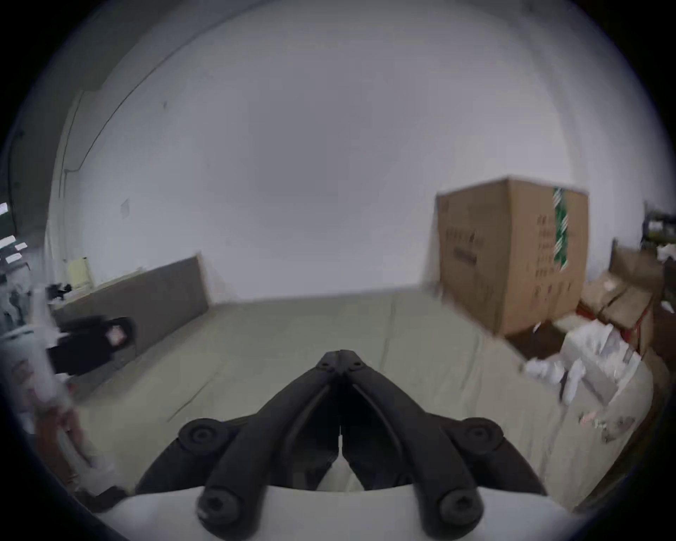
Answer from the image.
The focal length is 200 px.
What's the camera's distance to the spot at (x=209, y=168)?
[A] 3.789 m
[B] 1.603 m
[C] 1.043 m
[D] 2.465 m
[C] 1.043 m
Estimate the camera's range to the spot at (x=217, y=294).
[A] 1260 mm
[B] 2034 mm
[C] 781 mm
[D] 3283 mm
[A] 1260 mm
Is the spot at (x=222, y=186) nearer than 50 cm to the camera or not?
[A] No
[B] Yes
[A] No
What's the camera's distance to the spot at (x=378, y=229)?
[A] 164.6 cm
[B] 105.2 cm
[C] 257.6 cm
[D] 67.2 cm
[B] 105.2 cm
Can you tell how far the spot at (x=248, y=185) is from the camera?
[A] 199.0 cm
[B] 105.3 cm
[B] 105.3 cm
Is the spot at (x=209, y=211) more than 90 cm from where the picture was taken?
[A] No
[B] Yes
[B] Yes
